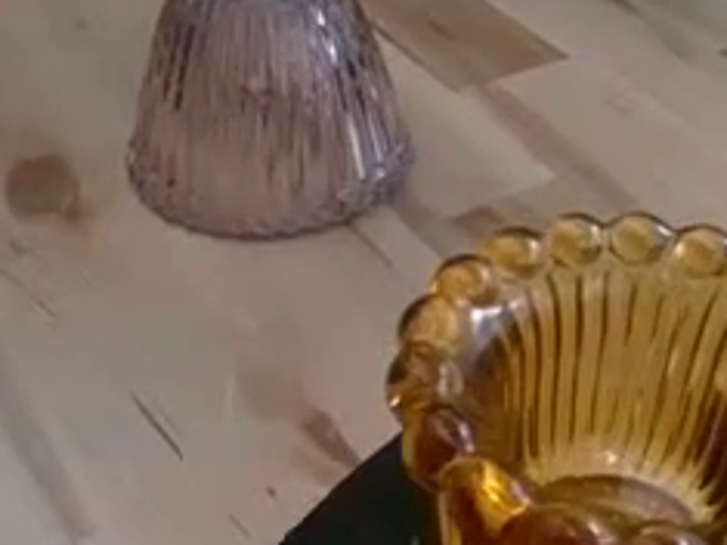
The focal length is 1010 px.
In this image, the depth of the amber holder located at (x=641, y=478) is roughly 10 cm.
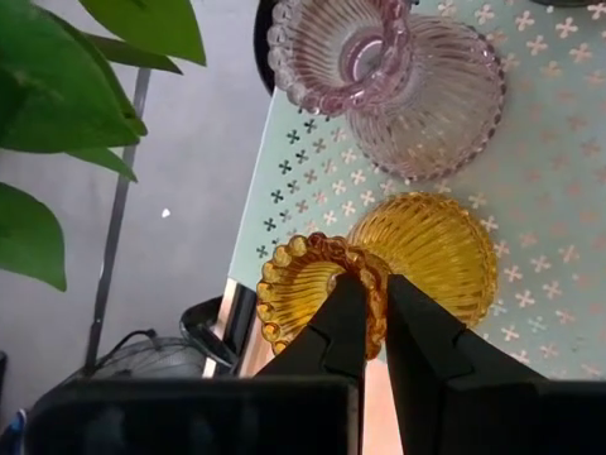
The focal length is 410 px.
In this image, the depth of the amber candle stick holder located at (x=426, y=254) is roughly 15 cm.
